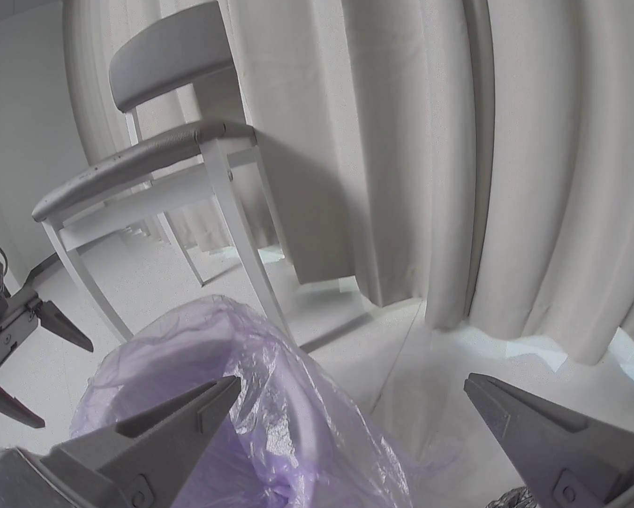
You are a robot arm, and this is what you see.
(1) Camera-to-spot at pixel 273,250 range?
Solution: 86.5 centimetres
(2) Camera-to-spot at pixel 394,231 range?
Solution: 41.3 centimetres
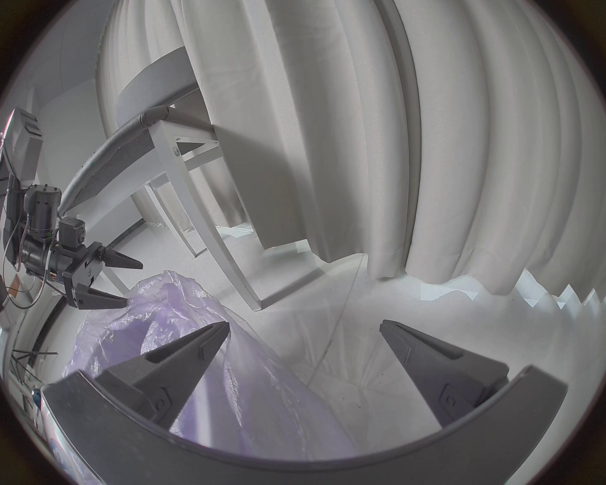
(3) Camera-to-spot at pixel 223,295 range?
Solution: 43.4 centimetres
(4) Camera-to-spot at pixel 450,209 range?
Solution: 19.3 centimetres
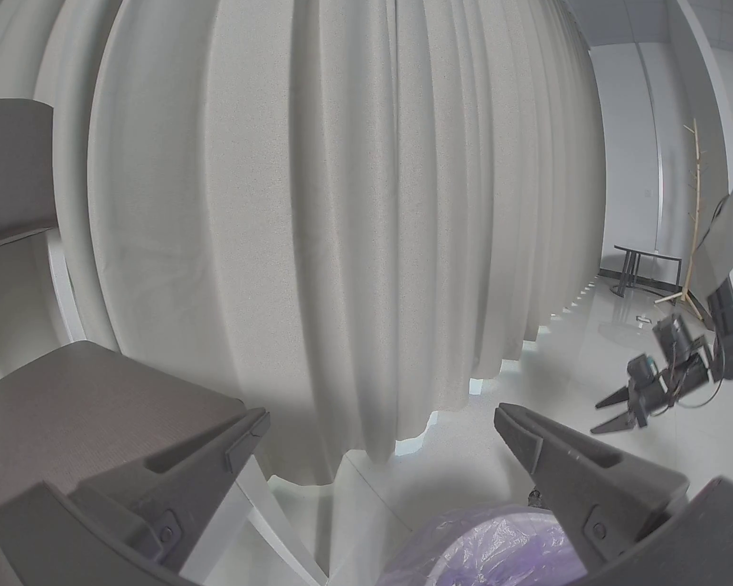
(5) Camera-to-spot at pixel 255,498 range?
Solution: 15.5 centimetres
(6) Camera-to-spot at pixel 421,402 range?
Solution: 57.4 centimetres
